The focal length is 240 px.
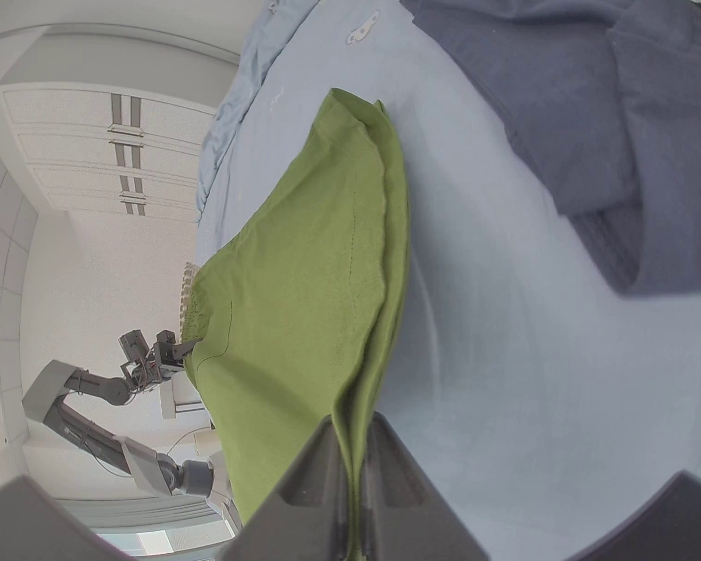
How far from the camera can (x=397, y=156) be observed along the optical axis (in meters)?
0.125

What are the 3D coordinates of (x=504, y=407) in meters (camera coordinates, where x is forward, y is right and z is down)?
(0.081, 0.064, 0.052)

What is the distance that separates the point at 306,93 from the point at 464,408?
14.25 inches

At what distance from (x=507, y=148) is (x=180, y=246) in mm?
3242

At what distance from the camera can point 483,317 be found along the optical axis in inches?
3.71

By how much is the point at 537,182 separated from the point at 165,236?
3.132 meters

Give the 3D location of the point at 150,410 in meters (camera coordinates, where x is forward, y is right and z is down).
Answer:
(2.250, -2.633, 1.674)

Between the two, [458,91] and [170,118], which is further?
[170,118]

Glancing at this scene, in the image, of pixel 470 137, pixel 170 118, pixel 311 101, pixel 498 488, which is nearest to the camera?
pixel 498 488

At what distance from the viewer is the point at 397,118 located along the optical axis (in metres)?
0.140

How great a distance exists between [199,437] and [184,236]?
2.674m

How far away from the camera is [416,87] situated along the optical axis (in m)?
0.130

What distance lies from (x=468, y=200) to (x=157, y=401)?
3.802 m

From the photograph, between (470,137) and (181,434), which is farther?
(181,434)

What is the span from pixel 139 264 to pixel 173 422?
212.6 cm

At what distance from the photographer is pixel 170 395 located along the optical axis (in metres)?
2.456

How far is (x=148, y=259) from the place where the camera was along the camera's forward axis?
89.37 inches

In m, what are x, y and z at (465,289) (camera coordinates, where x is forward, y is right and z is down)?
(0.102, 0.052, 0.004)

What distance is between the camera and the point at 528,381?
0.076 m

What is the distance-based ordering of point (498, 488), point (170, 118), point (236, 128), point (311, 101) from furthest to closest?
point (170, 118) > point (236, 128) > point (311, 101) > point (498, 488)

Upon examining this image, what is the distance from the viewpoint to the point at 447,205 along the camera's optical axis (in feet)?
0.368

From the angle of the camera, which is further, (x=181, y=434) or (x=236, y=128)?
(x=181, y=434)

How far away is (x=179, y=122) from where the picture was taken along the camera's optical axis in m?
1.048
